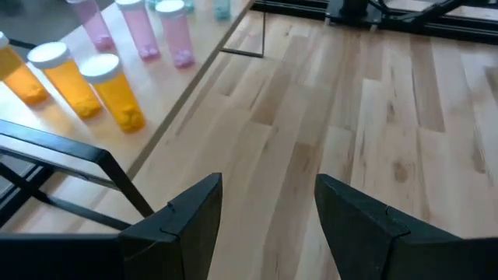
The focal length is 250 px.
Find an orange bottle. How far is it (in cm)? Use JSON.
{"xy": [101, 69], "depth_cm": 16.9}
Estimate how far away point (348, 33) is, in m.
0.591
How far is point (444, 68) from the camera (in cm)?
50.4
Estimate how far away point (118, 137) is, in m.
0.218
